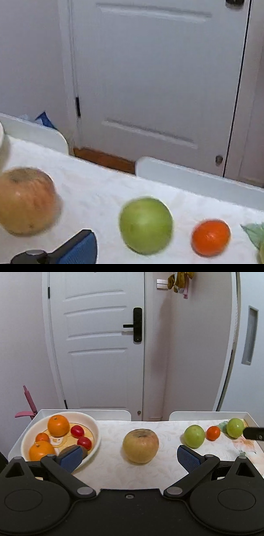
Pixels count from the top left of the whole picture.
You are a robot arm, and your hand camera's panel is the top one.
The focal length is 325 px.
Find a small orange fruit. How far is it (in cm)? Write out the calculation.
Location: (211, 236)
Edges: (191, 238), (230, 238)
Span in the image = 230 − 191 = 39 px
Actual span ≈ 3.9 cm
Depth = focal length × actual span ÷ span in the image = 325 × 3.9 ÷ 39 = 32.5 cm
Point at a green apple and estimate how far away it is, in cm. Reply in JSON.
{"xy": [145, 225], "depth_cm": 29.6}
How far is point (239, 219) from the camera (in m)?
0.36
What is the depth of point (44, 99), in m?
1.39
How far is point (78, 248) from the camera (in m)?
0.11
